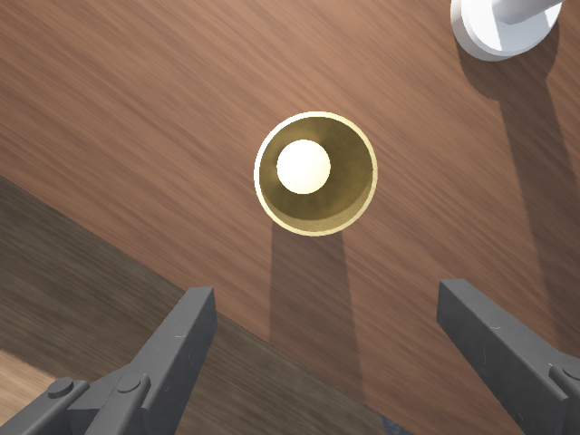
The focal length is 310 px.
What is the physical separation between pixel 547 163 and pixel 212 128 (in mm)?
338

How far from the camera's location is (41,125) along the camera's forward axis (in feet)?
0.954

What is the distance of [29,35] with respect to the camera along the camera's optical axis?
27.4cm

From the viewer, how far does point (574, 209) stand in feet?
1.087

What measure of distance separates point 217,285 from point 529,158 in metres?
0.346

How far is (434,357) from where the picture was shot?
0.363m

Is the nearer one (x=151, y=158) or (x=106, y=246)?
(x=151, y=158)

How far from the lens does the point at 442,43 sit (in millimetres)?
290

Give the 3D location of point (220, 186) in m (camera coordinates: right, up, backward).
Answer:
(-0.069, 0.031, -0.310)

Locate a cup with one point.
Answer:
(315,173)

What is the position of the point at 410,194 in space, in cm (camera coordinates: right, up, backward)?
(12.3, 2.4, -32.0)

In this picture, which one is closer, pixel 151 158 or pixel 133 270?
pixel 151 158

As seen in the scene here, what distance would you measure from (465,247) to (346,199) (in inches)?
6.95

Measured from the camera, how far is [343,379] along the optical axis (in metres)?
0.364

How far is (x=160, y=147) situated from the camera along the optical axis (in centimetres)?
29.9

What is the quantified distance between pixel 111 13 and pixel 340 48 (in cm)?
20.3

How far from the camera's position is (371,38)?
287 mm

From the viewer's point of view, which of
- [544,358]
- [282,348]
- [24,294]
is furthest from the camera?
[24,294]
